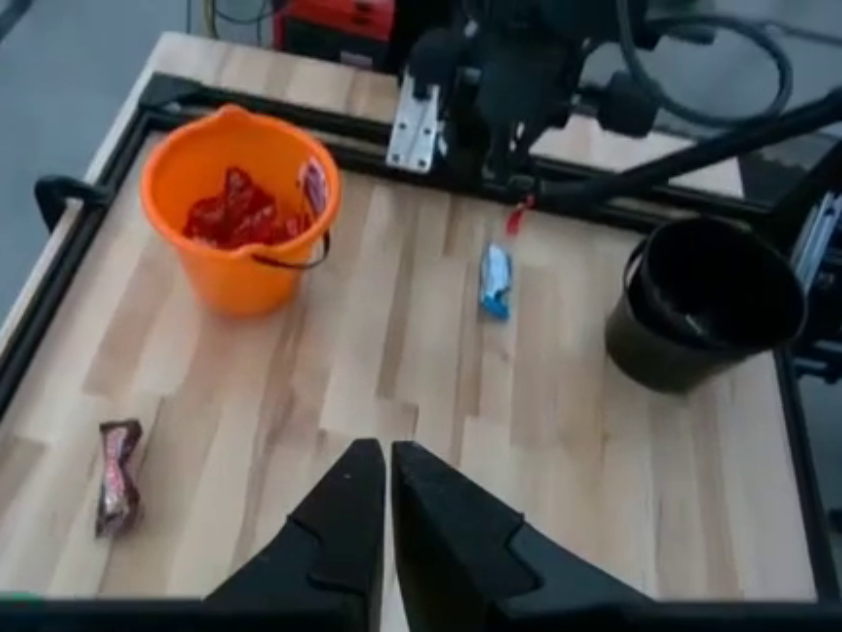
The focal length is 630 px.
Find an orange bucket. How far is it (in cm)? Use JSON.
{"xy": [244, 279], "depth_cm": 54.0}
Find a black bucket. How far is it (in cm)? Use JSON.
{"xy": [708, 311], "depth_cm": 63.9}
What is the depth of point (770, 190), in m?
0.768
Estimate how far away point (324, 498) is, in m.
0.082
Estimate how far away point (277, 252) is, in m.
0.499
